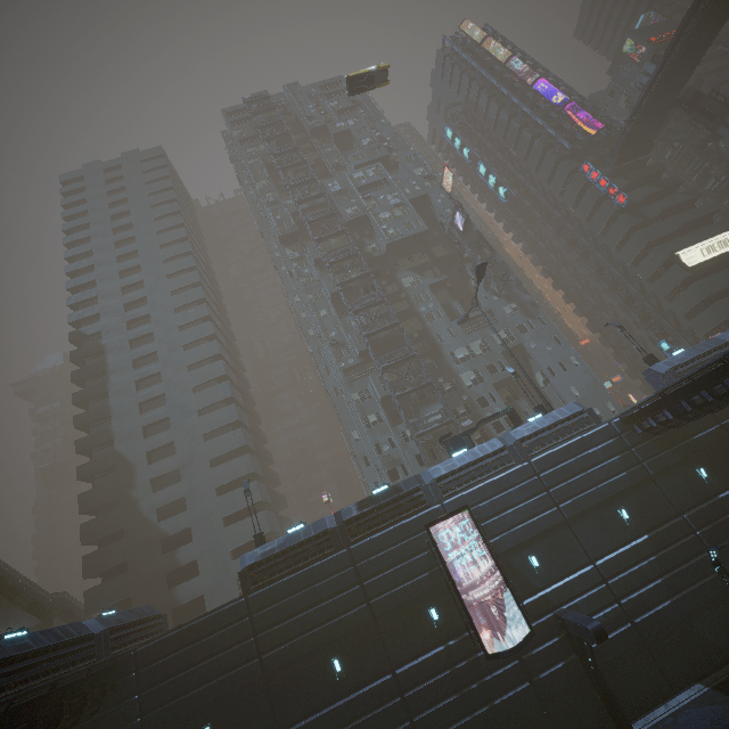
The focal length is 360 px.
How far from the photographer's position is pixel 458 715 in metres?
17.2

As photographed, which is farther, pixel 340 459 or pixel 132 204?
pixel 340 459

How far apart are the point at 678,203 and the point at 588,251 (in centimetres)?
1086

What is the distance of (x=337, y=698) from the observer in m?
18.0

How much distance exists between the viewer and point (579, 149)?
5281 cm

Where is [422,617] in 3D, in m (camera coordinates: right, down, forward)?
(3.02, 13.29, 19.11)

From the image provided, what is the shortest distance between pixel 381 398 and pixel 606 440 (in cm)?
2058

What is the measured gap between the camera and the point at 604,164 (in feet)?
168

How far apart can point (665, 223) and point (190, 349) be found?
60.7 meters

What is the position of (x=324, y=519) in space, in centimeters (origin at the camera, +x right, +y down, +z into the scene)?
(-245, 941, 2206)

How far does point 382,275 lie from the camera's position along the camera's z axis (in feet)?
156

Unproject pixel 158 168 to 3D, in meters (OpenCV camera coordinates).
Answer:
(-33.91, -32.41, 60.12)

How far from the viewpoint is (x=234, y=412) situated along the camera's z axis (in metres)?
39.7

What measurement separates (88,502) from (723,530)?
164 feet

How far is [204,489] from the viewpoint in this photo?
119 ft

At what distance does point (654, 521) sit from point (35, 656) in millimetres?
30394

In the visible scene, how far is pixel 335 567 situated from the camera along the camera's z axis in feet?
66.1

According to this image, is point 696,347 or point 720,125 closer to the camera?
point 696,347

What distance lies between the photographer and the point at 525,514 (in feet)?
68.6

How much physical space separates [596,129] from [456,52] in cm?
3258

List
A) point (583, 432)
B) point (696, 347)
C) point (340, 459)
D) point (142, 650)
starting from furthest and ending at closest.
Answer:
point (340, 459) → point (696, 347) → point (583, 432) → point (142, 650)

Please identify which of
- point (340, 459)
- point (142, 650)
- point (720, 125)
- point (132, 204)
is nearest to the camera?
point (142, 650)

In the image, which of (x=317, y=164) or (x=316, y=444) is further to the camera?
(x=316, y=444)
